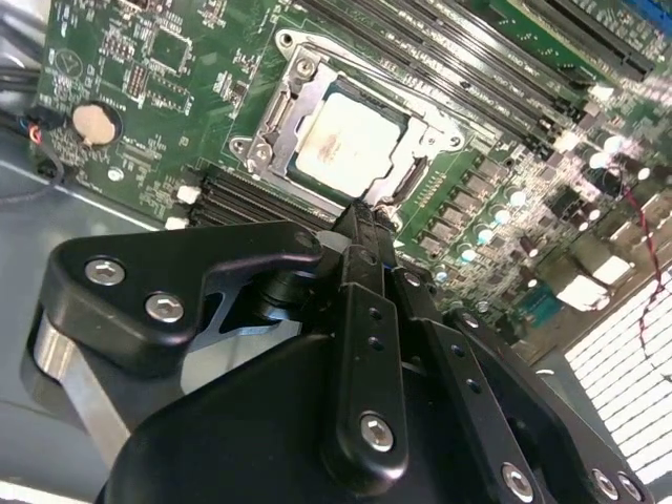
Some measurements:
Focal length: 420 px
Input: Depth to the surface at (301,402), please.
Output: Its depth is about 0.07 meters.
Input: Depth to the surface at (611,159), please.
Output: Its depth is about 0.21 meters.
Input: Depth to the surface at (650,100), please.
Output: Its depth is about 0.20 meters.
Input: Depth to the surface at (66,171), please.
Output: Its depth is about 0.22 meters.
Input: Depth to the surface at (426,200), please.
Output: Its depth is about 0.23 meters.
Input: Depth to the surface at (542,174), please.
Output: Its depth is about 0.22 meters.
